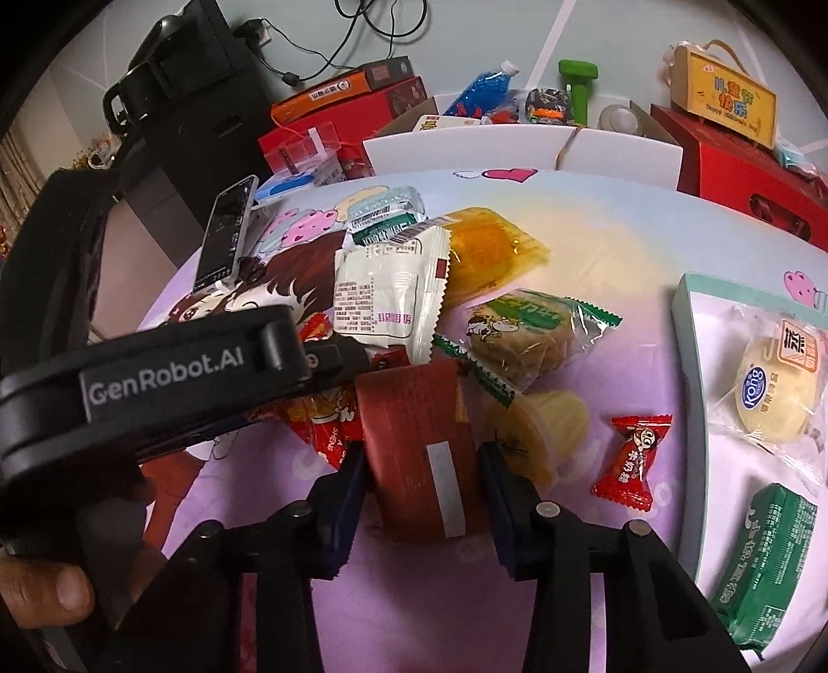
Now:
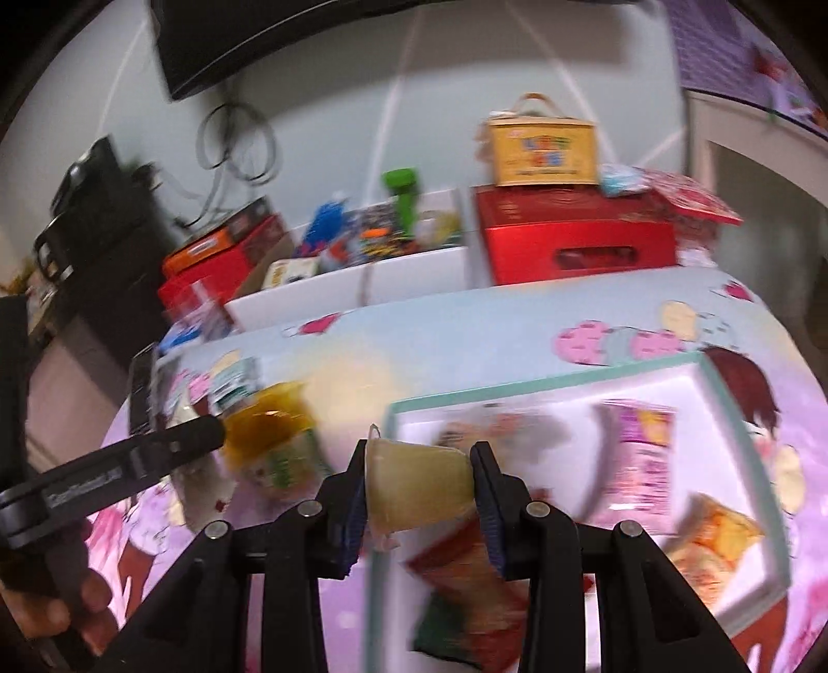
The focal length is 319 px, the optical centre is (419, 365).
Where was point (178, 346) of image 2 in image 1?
[280, 193]
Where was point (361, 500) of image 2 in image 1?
on the gripper
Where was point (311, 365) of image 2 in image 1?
[515, 210]
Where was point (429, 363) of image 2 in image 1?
[680, 249]
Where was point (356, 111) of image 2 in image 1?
out of view
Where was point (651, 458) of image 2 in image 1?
out of view
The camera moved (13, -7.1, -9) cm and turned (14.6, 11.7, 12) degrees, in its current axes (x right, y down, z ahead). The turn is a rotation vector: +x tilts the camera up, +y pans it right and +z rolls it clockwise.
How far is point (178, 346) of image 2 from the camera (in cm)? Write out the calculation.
Same point in image 1: (280, 193)
Lens distortion: too large to triangulate
Estimated depth ≈ 51.2 cm
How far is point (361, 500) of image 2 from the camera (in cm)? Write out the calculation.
Same point in image 1: it moves with the camera, so can't triangulate
Estimated depth ≈ 9.0 cm
